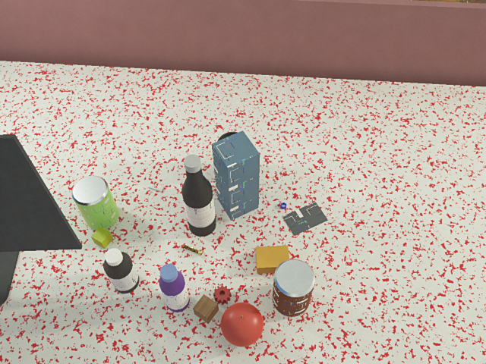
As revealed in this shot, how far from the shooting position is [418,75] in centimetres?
133.2

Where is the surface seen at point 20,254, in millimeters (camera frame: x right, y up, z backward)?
(-470, -153, -1049)

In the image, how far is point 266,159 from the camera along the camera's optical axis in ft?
3.880

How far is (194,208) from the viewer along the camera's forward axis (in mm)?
973

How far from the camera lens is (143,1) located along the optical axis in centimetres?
121.9

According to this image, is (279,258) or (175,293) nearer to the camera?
(175,293)

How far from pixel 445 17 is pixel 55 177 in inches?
39.16

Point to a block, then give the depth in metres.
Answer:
(102, 237), 1.036 metres

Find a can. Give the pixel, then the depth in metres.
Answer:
(292,287), 0.882 metres

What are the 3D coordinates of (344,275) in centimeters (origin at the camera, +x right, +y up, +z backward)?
(20.6, -19.1, -101.2)

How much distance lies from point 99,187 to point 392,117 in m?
0.734

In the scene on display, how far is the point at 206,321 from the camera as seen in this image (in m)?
0.956

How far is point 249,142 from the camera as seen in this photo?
961 mm

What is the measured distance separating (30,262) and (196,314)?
0.372m

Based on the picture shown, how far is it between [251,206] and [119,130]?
0.405 m

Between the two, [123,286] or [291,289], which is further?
[123,286]

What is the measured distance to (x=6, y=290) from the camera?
99.2 cm

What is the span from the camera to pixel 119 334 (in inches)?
37.35

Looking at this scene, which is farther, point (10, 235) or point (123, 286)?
point (123, 286)
